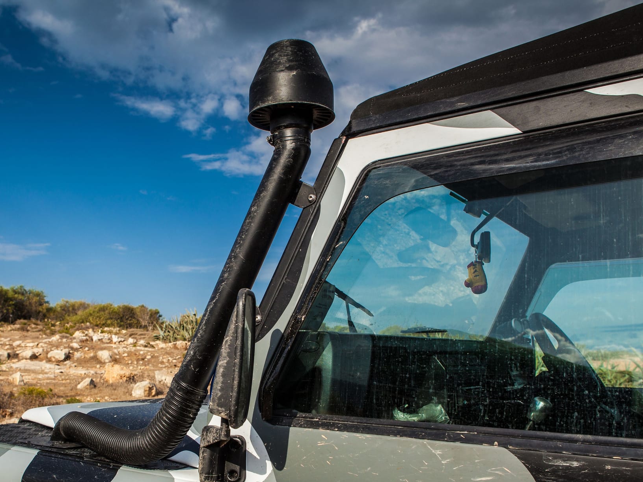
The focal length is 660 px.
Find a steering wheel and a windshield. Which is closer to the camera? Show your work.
Steering wheel: pixel (567, 357), depth: about 141.4 cm
Windshield: pixel (419, 268), depth: about 159.8 cm
Compare the depths: 141.4 < 159.8
Closer: steering wheel
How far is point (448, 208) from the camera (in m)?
1.60
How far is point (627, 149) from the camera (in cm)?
139.4
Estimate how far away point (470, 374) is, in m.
1.48
